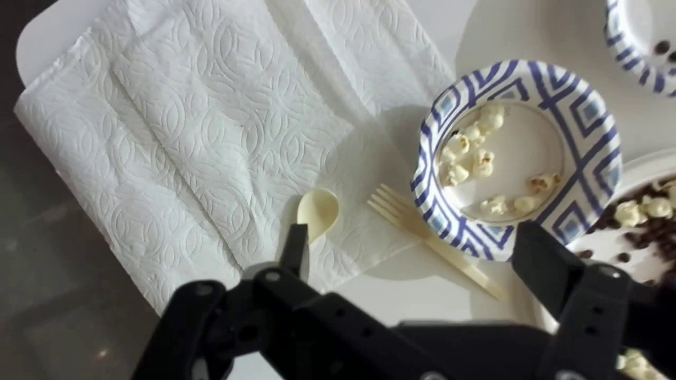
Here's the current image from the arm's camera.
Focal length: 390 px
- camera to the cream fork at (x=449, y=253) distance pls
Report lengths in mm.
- 339 millimeters
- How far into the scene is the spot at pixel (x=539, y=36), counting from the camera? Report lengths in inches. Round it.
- 12 inches
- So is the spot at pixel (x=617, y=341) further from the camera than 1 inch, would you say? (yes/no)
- yes
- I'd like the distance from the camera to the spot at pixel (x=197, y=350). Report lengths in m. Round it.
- 0.09 meters
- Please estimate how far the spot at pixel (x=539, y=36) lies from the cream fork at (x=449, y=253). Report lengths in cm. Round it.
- 19 centimeters
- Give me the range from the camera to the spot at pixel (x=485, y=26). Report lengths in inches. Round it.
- 12 inches
